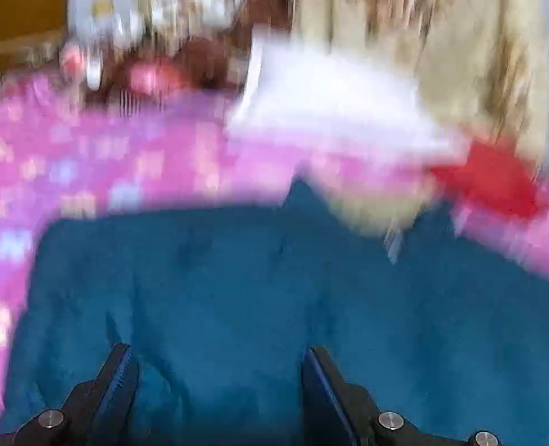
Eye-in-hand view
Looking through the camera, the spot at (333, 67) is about 27 in away.
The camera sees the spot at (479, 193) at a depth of 20 in.
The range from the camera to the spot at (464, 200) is 20 in.
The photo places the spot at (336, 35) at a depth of 30 in.
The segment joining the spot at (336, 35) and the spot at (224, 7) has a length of 11 in.
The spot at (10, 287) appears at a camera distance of 8 in.
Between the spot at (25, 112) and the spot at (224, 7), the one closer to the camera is the spot at (25, 112).
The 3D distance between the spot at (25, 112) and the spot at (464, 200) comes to 32 in.
